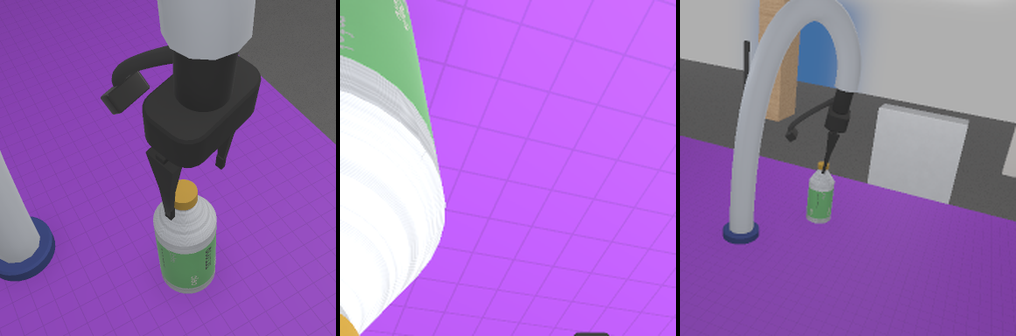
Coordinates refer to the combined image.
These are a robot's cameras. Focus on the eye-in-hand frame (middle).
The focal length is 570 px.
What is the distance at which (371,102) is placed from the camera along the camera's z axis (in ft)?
0.381

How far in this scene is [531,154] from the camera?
0.275 meters

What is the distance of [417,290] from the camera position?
31.1cm

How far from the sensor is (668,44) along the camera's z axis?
0.846ft

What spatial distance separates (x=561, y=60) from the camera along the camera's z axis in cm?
25.1

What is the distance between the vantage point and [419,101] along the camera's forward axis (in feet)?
0.476

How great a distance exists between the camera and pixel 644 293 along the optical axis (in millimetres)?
349

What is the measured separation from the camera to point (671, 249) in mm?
331
